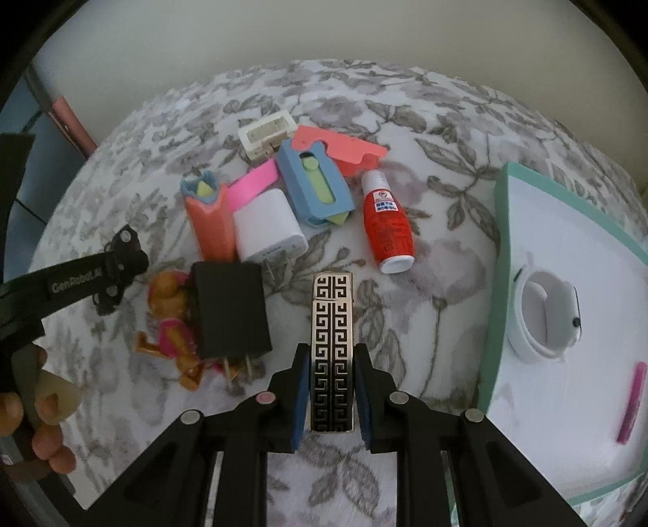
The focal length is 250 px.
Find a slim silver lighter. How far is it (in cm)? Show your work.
Location: (333, 312)
Endpoints: (310, 352), (353, 352)
Apparent span = 353 - 310 = 43 px
Physical span ≈ 1.9 cm
Depth = focal length * physical span / apparent span = 250 * 1.9 / 43 = 11.0 cm
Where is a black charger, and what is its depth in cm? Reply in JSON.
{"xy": [228, 308], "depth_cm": 12.0}
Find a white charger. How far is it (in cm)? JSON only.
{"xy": [269, 228], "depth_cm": 14.2}
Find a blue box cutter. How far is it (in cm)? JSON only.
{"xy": [316, 187], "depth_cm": 15.7}
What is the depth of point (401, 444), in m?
0.063
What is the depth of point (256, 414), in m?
0.070
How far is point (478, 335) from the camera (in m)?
0.128
